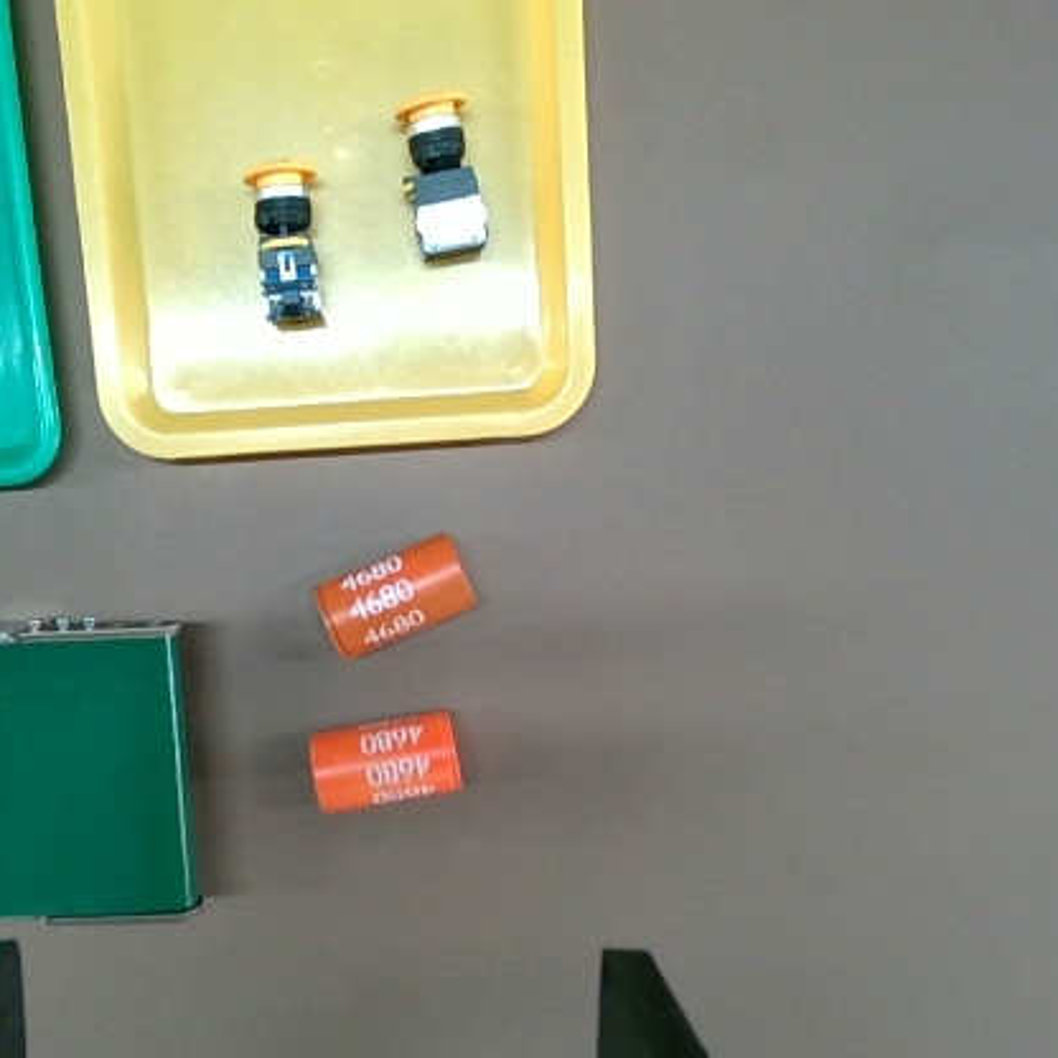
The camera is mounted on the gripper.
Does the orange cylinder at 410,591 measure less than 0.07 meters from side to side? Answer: Yes
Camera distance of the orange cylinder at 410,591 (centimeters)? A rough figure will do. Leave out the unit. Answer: 55
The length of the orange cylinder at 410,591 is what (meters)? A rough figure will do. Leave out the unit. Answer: 0.08
